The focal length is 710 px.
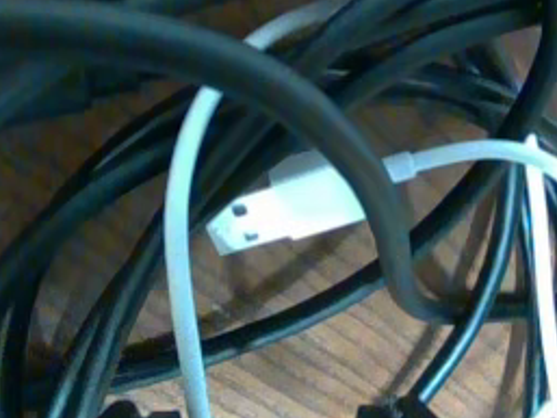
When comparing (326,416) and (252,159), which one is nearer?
(252,159)

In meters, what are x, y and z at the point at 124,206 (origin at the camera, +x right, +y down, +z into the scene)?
(-0.024, 0.000, 0.108)

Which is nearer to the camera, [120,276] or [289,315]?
[120,276]

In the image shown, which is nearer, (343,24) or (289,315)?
(343,24)

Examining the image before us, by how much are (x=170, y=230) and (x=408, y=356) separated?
77 millimetres

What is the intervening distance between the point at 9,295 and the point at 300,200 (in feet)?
0.151

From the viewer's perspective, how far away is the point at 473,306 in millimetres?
143

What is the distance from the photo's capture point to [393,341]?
14.8 cm

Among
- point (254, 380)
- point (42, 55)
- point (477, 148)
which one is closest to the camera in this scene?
point (42, 55)

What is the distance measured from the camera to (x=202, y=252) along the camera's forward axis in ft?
0.391

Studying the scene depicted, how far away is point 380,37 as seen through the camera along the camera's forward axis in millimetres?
96

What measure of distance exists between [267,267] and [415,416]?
0.047 meters

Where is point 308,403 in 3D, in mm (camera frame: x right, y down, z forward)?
(6, 39, 143)

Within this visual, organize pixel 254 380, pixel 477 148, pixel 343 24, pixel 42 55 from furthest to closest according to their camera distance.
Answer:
1. pixel 254 380
2. pixel 477 148
3. pixel 343 24
4. pixel 42 55

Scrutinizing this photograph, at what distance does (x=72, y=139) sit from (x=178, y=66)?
0.039 metres

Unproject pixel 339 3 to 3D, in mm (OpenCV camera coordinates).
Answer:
(9, -30, 103)

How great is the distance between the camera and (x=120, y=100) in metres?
0.104

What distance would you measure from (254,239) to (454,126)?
0.045 meters

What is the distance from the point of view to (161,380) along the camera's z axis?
119 millimetres

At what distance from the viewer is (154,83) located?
0.341ft

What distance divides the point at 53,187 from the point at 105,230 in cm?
1.1

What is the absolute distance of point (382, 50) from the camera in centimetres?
10.0

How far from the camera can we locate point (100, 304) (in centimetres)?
10.1
